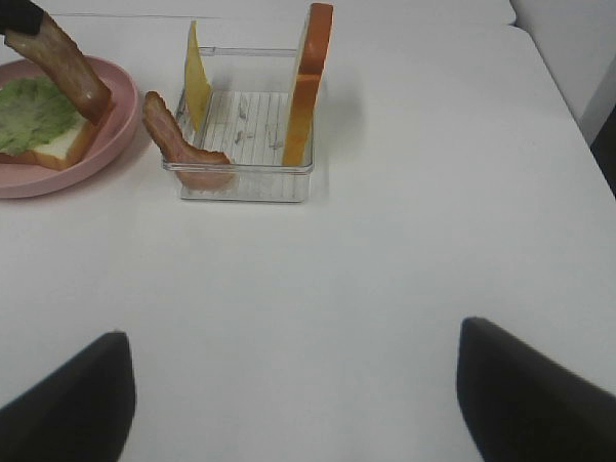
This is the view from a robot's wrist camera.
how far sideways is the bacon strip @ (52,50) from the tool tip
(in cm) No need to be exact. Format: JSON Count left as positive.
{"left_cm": 19}
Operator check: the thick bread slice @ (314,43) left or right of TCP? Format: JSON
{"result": "right"}
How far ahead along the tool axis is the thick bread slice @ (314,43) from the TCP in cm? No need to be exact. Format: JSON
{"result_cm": 35}
